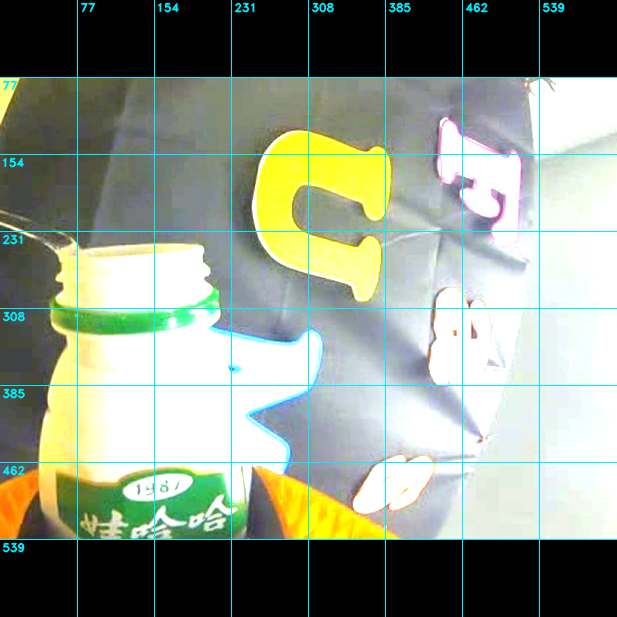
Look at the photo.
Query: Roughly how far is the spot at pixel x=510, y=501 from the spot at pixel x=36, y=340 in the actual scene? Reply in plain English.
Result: Looks like 153.9 centimetres.
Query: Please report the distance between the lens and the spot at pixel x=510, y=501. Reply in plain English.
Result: Close to 141.8 centimetres.
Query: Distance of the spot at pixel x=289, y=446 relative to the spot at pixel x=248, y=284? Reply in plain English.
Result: The distance is about 37.9 centimetres.
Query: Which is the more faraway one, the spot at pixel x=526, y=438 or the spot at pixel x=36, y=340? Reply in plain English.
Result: The spot at pixel x=526, y=438 is the more distant one.
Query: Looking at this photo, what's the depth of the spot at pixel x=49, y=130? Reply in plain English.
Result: Around 69.2 centimetres.
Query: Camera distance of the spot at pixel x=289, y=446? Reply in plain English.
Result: The spot at pixel x=289, y=446 sits about 93.7 centimetres away.
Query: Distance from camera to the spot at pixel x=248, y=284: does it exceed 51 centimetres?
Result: yes
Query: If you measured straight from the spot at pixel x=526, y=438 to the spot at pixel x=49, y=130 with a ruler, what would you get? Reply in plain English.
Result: They're about 166.4 centimetres apart.
